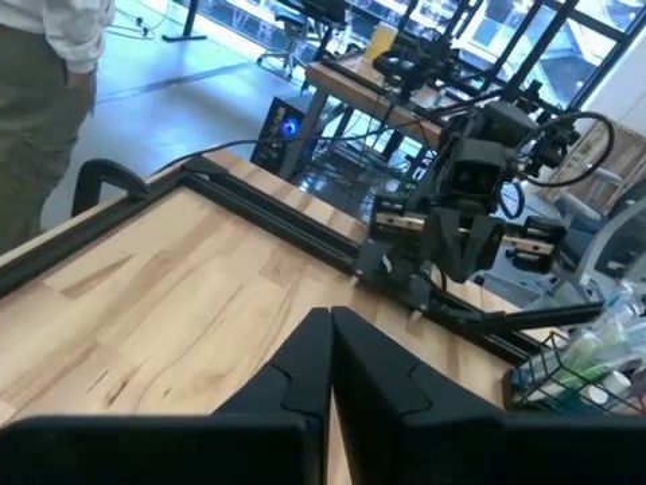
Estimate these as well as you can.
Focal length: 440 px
pixel [143, 103] camera distance ... 283 cm
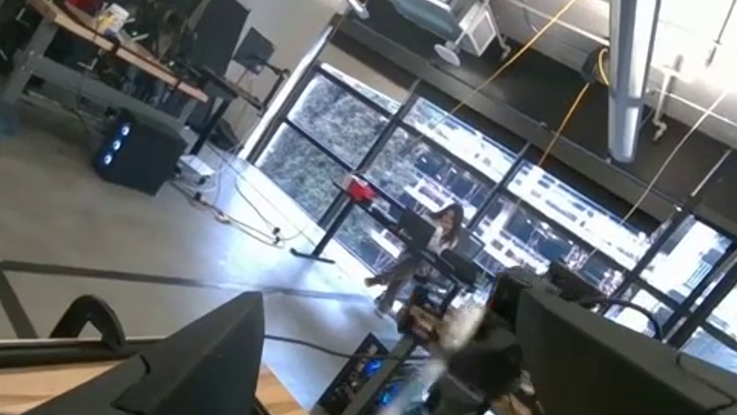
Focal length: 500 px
pixel [274, 76] camera distance ... 500 cm
